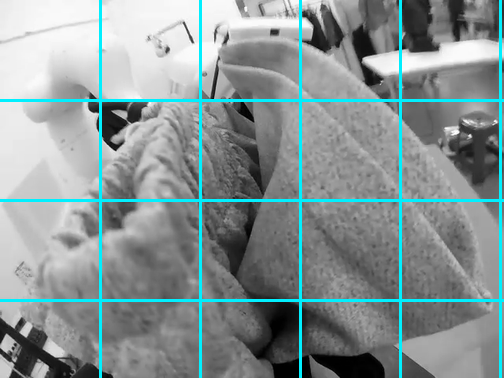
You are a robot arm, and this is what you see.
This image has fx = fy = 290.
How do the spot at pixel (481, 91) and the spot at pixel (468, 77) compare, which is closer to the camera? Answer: spot at pixel (481, 91)
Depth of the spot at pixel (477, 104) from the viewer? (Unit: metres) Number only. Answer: 2.20
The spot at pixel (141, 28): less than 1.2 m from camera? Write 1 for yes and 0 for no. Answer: 0
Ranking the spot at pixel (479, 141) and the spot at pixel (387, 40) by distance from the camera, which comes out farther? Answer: spot at pixel (387, 40)
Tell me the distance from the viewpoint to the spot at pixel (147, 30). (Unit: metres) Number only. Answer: 2.74
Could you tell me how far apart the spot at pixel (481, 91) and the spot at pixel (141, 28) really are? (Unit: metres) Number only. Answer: 4.02
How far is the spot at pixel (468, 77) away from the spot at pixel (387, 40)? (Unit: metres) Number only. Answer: 1.23
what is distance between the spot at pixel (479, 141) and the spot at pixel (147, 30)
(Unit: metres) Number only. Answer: 3.37
